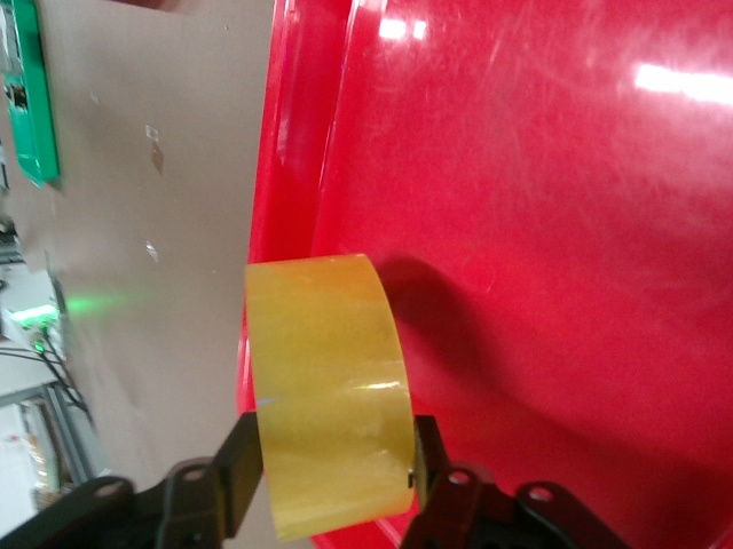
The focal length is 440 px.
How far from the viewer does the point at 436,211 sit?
19.4 cm

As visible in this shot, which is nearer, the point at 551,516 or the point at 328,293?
the point at 551,516

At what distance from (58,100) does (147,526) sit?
0.841 meters

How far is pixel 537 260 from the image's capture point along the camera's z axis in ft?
0.538

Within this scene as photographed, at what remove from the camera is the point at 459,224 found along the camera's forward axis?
0.187 meters

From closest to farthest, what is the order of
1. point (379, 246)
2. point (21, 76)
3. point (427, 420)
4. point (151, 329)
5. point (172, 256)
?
point (427, 420), point (379, 246), point (172, 256), point (151, 329), point (21, 76)

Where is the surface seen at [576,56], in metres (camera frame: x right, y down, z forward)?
(0.067, -0.071, 0.142)

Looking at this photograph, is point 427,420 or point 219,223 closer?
point 427,420

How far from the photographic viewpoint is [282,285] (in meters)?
0.159

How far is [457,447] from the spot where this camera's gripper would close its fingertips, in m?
0.071

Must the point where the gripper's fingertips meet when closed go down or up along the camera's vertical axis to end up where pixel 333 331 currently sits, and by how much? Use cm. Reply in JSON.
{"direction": "up", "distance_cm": 4.2}

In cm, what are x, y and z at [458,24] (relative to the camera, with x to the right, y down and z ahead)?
(3.5, -9.8, 17.2)

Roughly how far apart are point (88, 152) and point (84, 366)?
544mm

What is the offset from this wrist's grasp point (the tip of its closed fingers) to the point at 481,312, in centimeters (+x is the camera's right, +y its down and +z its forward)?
(5.8, -4.4, 2.2)

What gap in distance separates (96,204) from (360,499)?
2.178 ft

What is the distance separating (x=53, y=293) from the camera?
1.050 meters

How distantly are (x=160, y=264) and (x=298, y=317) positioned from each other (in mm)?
388

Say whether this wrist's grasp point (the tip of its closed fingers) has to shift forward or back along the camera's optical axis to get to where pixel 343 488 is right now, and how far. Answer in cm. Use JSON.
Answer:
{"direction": "back", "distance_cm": 2.7}

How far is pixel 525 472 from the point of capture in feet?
0.600

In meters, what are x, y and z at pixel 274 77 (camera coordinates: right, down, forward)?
(-0.046, -0.097, 0.215)

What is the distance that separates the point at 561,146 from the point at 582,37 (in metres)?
0.034

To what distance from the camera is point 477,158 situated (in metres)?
0.175

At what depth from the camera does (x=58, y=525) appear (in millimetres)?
96

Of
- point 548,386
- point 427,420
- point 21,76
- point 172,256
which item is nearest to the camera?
point 427,420

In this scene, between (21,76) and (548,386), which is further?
(21,76)

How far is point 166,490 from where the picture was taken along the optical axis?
110 mm

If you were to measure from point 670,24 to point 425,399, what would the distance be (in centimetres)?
17.1
